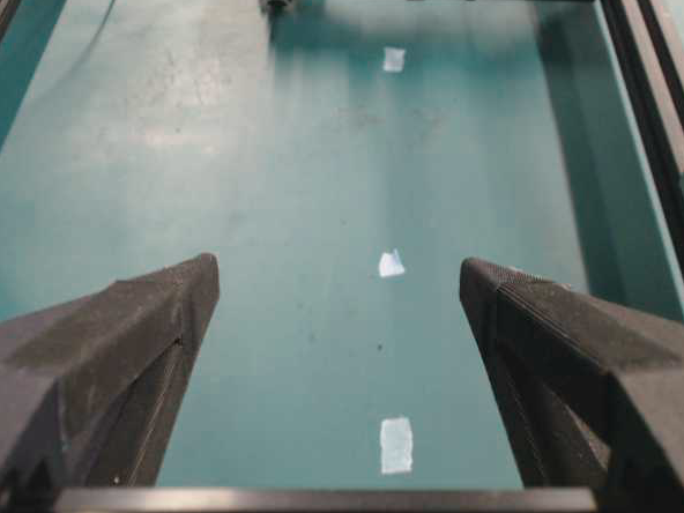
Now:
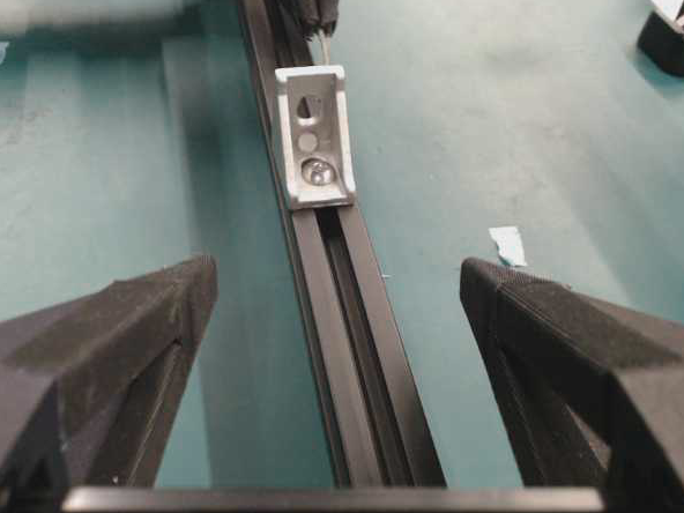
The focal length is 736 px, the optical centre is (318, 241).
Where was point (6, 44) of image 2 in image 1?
[402, 52]
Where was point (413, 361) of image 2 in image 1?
out of view
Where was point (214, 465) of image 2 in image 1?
hidden
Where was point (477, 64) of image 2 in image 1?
out of view
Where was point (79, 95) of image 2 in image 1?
[467, 105]
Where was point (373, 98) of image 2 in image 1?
out of view
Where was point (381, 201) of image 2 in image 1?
out of view
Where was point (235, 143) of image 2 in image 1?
[605, 163]
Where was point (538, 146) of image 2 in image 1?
out of view
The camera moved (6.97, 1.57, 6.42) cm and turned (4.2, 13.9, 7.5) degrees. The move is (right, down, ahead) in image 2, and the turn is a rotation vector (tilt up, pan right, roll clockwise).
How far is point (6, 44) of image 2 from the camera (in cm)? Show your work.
In image 1: (402, 52)
Lens distortion: small
Without the rotation = (402, 52) rotated by (-4.2, -13.9, -7.5) degrees = (201, 110)
Shift in x = 201 − 6 = 195 px
Pixels from centre = 201 − 318 = -117 px
Depth = (focal length × move right − pixels from centre × move ahead) ÷ shift = (736 × 6.97 − (-117) × 6.42) ÷ 195 = (5129.92 − (-751.14)) ÷ 195 = 5881.06 ÷ 195 = 30.2 cm
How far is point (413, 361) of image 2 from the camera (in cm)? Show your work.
In image 1: out of view, so can't triangulate
Estimated depth ≈ 21.1 cm
